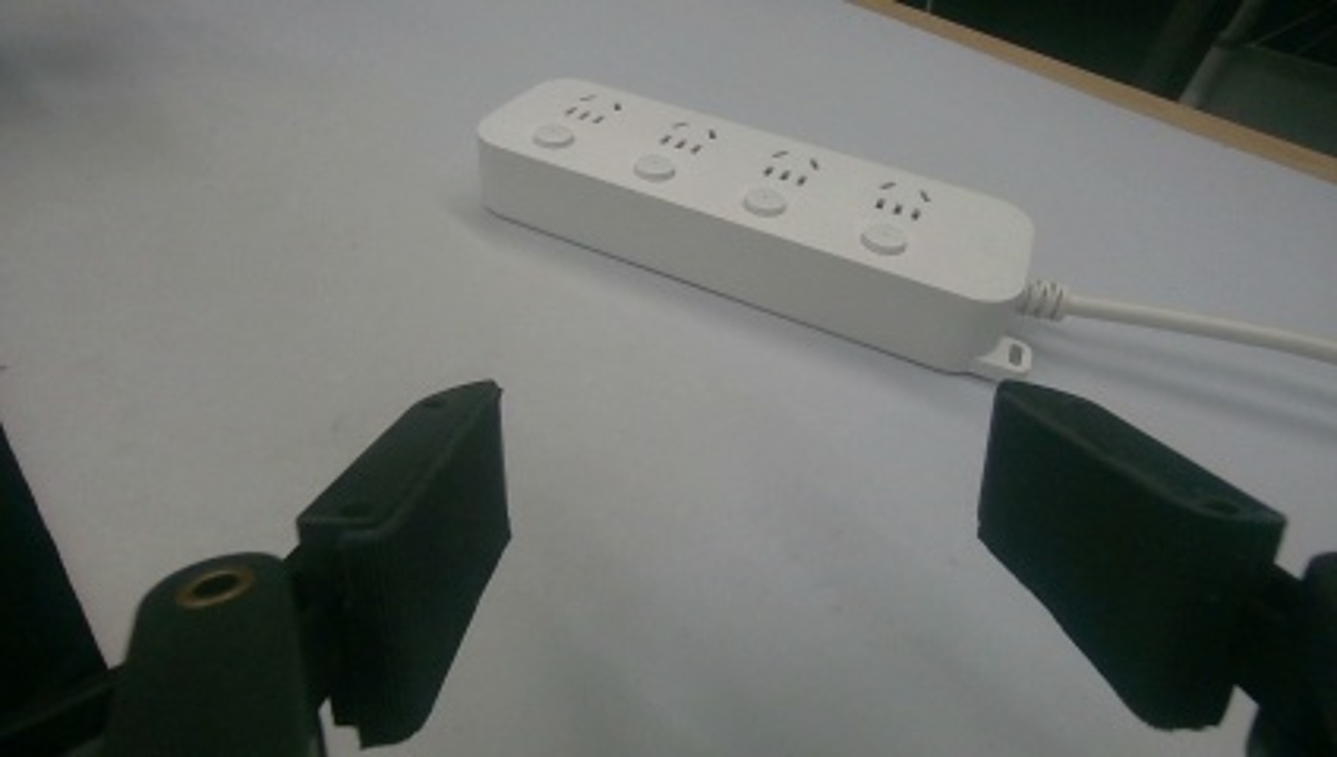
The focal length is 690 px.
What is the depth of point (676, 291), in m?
0.249
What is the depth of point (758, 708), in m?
0.151
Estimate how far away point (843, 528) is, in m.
0.186
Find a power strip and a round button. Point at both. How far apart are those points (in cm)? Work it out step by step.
Power strip: at (862, 247), depth ~ 22.3 cm
Round button: at (764, 200), depth ~ 23.5 cm
Offset in the image plane ~ 3.5 cm
Depth offset = 23.5 - 22.3 = 1.2 cm
Distance = sqrt(offset in the image plane**2 + depth offset**2) = sqrt(3.5**2 + 1.2**2) = 3.7 cm
